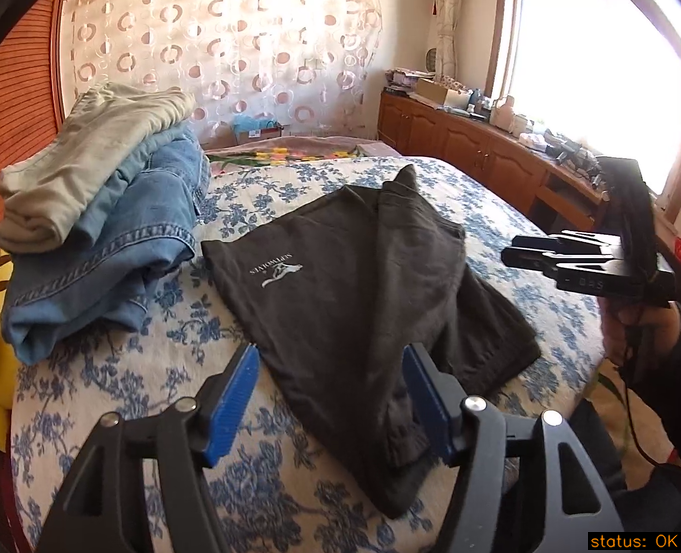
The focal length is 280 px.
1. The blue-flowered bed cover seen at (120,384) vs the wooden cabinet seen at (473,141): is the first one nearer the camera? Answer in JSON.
{"estimate": true}
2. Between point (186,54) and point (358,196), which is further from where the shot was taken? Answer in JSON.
{"estimate": "point (186,54)"}
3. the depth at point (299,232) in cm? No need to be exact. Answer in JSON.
{"estimate_cm": 28}
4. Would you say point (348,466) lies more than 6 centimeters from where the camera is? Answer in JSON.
{"estimate": true}
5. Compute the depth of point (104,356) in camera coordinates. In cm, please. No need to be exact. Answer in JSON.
{"estimate_cm": 16}
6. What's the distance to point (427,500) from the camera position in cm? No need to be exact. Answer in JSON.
{"estimate_cm": 12}
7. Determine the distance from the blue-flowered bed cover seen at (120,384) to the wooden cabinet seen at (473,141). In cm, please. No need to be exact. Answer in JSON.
{"estimate_cm": 174}
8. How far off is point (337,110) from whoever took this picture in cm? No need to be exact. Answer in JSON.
{"estimate_cm": 190}
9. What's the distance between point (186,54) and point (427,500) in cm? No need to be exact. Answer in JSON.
{"estimate_cm": 218}
